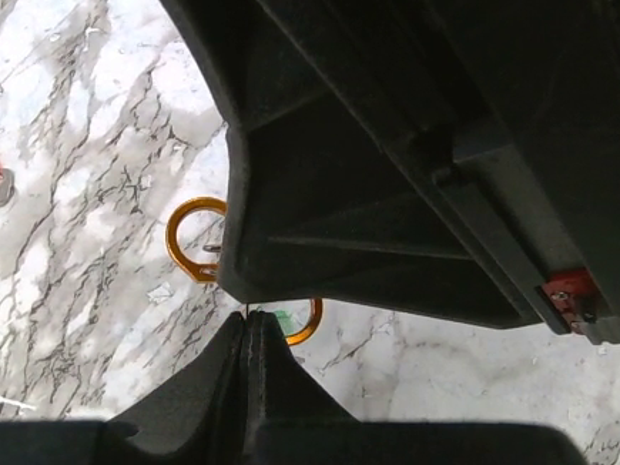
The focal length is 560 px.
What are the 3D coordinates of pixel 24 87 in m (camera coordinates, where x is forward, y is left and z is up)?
(0.284, 0.148, 0.075)

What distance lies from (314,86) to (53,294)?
0.708ft

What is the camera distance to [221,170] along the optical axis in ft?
0.88

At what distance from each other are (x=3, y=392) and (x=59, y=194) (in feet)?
0.31

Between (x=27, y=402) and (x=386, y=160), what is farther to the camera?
(x=27, y=402)

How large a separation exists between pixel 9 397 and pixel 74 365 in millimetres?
31

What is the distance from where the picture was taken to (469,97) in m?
0.07

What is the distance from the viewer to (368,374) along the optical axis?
234mm

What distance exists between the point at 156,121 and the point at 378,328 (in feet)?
0.48

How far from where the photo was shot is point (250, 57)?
7.2cm

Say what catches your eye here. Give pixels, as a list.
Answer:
- orange clip (188,238)

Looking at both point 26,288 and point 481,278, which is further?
point 26,288

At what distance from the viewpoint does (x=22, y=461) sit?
0.03m

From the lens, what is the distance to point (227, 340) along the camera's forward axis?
0.383 ft

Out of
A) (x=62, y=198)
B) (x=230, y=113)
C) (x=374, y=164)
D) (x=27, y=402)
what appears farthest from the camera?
(x=62, y=198)

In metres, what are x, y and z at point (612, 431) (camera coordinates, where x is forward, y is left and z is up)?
(0.227, -0.121, -0.080)

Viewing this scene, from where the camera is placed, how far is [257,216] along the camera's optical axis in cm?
11.6

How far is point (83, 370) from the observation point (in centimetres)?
23.5
